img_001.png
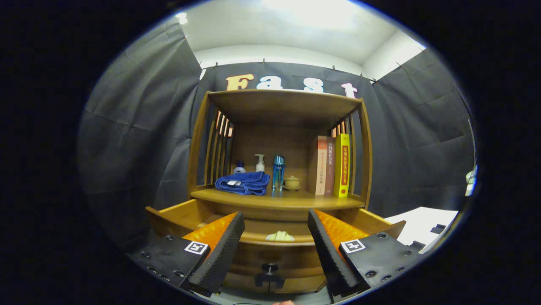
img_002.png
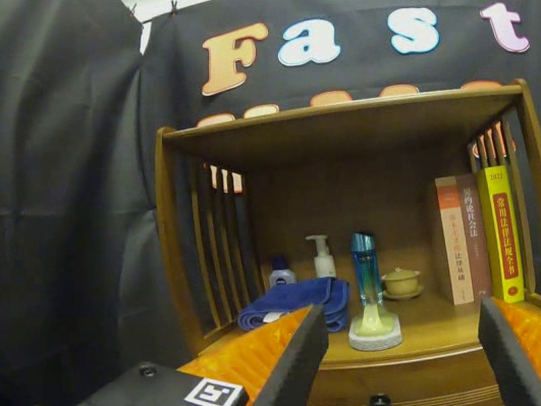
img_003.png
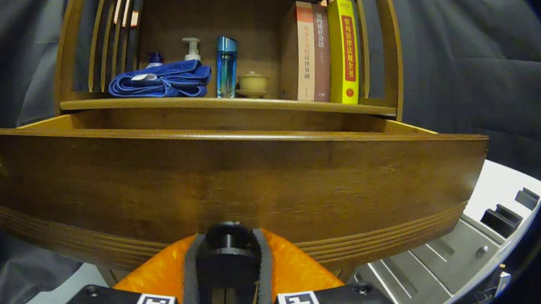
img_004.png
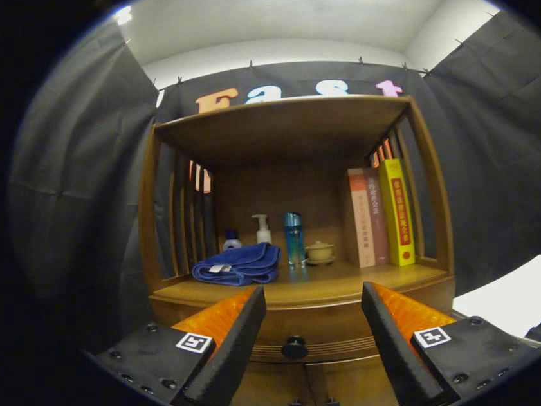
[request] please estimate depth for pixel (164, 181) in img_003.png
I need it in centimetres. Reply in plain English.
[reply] Roughly 13.8 centimeters from the viewpoint.
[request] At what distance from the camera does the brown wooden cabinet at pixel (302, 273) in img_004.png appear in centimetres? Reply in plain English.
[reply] About 52.0 centimeters.
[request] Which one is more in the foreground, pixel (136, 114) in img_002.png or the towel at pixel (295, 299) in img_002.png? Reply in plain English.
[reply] That's the towel at pixel (295, 299) in img_002.png.
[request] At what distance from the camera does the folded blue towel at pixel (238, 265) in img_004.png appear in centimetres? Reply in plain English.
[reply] 47.0 centimeters from the camera.
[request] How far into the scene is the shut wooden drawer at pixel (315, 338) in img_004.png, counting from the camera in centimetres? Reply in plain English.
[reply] Roughly 27.8 centimeters from the viewpoint.
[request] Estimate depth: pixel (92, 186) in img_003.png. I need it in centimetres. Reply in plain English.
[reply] The depth is 12.8 centimeters.
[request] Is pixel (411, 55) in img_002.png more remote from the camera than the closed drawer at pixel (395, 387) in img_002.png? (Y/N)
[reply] Y.
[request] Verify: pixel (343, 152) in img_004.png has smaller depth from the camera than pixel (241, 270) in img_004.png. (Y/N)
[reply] N.
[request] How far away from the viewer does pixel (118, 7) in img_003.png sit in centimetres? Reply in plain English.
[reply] Estimated at 39.6 centimeters.
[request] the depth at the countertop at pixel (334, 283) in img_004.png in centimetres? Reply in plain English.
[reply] Roughly 38.5 centimeters.
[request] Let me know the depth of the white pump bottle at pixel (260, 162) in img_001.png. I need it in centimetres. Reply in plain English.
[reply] It's 75.8 centimeters away.
